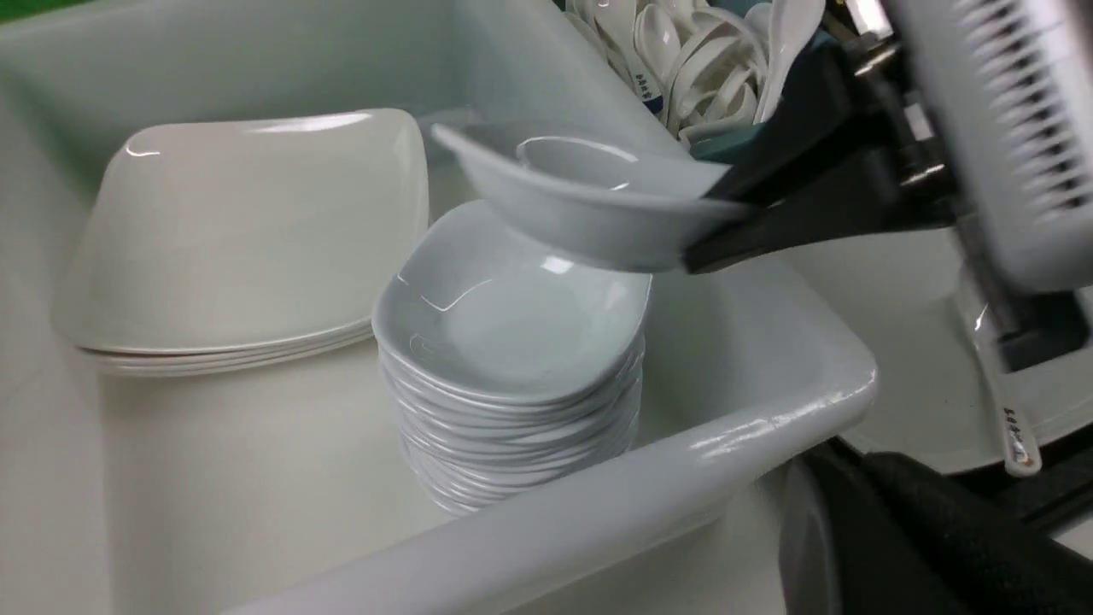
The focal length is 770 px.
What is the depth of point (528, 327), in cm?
37.8
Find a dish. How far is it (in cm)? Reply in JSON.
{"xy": [590, 193], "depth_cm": 23.0}
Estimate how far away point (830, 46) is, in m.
0.204
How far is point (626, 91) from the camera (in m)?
0.486
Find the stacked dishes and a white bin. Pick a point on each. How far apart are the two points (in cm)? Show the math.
Stacked dishes: pixel (512, 342), depth: about 37.3 cm
White bin: pixel (768, 411), depth: about 32.9 cm
Gap across the image: about 11.4 cm
Depth gap = 37.3 - 32.9 = 4.4 cm
Total distance = sqrt(gap across the image^2 + depth gap^2) = sqrt(11.4^2 + 4.4^2) = 12.2 cm
